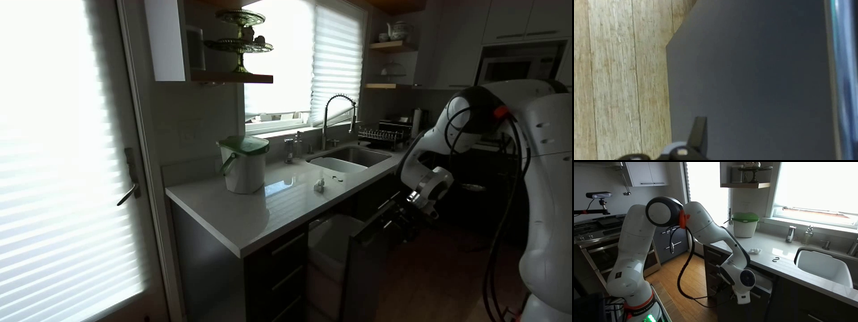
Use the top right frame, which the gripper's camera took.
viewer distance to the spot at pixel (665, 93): 916 millimetres
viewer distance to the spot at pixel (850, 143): 125 millimetres
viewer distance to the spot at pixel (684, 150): 114 millimetres
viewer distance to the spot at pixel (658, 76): 913 millimetres
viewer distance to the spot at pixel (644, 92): 888 millimetres
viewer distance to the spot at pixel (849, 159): 125 millimetres
